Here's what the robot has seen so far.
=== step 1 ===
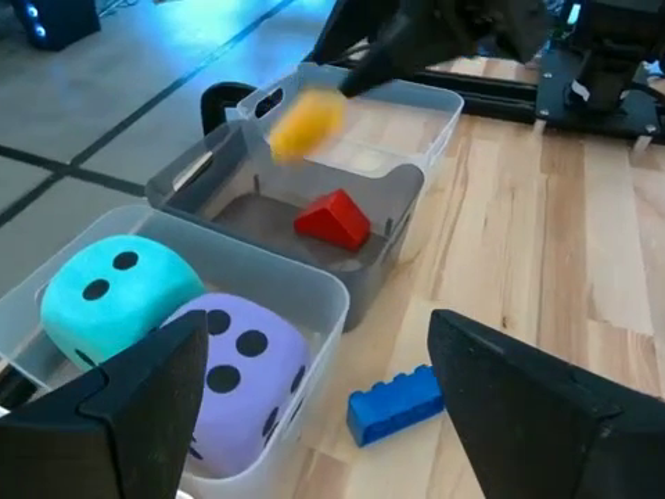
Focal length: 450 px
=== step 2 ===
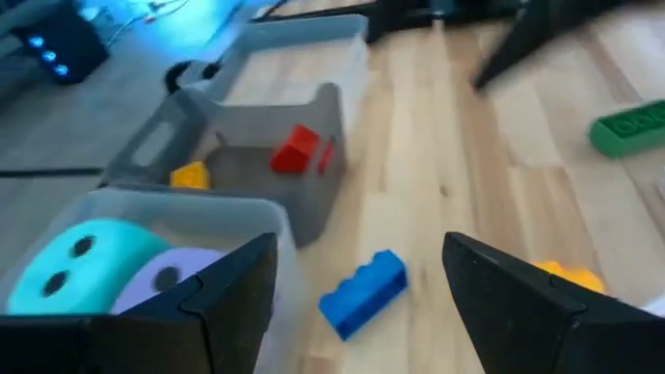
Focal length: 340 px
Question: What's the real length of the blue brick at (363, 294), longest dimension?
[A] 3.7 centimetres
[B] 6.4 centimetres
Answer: B

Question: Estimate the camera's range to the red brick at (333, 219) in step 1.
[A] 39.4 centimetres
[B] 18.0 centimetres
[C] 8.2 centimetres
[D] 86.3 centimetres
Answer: A

